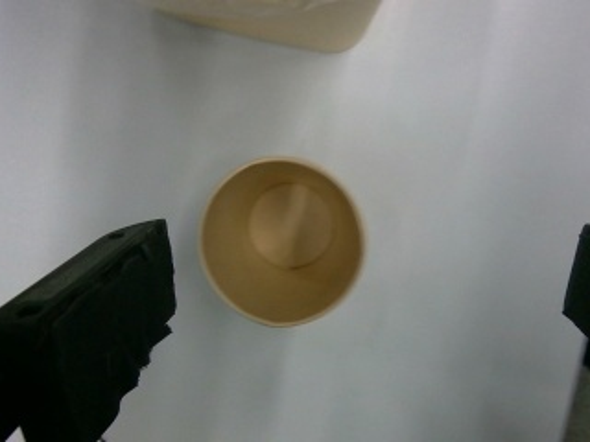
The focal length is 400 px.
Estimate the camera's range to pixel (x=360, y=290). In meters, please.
The depth is 0.256 m.
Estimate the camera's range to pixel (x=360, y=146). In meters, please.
The depth is 0.248 m.
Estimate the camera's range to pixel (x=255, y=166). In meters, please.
The depth is 0.177 m.
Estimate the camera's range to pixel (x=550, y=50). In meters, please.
The depth is 0.235 m.
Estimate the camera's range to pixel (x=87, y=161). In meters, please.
The depth is 0.258 m.
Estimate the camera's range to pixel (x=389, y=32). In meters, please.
The depth is 0.240 m.
